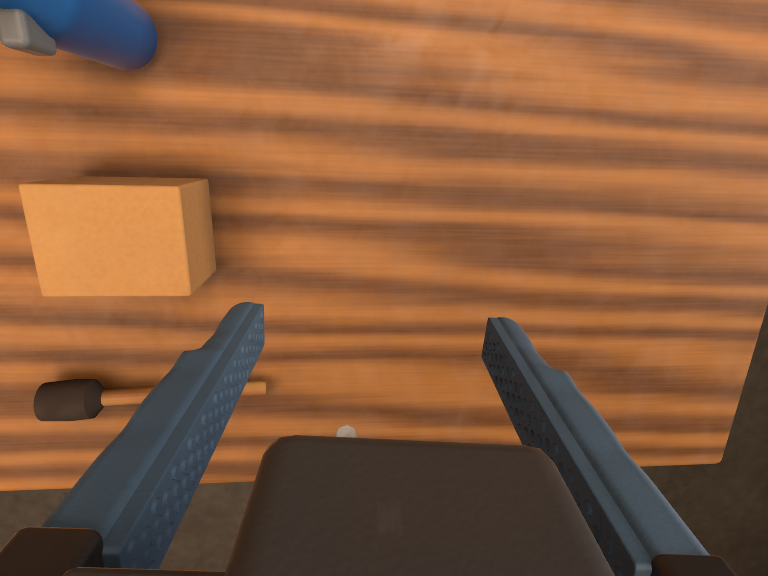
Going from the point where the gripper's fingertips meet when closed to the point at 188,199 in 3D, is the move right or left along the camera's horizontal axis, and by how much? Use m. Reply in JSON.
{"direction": "left", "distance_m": 0.174}

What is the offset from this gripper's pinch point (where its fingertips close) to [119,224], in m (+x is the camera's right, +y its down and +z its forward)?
(-0.225, -0.071, 0.224)

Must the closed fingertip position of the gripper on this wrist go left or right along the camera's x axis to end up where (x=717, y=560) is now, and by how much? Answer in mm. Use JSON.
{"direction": "right", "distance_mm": 57}

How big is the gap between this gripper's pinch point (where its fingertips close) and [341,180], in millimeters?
344

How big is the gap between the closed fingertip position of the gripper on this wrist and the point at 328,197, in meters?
0.344

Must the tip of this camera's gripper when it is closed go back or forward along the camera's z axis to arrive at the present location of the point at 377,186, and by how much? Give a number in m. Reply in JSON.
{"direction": "forward", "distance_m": 0.321}

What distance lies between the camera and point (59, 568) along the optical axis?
0.062 metres

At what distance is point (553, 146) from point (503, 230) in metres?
0.103

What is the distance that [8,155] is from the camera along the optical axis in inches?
17.70

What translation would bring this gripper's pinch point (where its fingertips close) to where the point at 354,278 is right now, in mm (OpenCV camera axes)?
(-31, -27, 350)

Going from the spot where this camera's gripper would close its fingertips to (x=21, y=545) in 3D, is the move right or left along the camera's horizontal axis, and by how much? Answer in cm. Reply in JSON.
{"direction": "left", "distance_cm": 4.9}

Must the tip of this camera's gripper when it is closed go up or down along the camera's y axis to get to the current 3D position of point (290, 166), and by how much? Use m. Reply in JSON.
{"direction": "up", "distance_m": 0.143}

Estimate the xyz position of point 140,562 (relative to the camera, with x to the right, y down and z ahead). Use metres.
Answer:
(-0.040, 0.045, 0.075)

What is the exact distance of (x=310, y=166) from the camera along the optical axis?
1.563 ft

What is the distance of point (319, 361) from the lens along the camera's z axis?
0.545m

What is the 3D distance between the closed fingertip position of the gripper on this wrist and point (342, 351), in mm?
384

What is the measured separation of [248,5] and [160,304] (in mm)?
320

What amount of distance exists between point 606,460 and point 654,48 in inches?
20.63

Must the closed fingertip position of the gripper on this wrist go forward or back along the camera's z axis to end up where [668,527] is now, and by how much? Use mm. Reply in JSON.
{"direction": "back", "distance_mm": 87}

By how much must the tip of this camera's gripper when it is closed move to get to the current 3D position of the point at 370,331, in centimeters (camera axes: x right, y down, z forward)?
(-1.3, 3.6, 37.1)
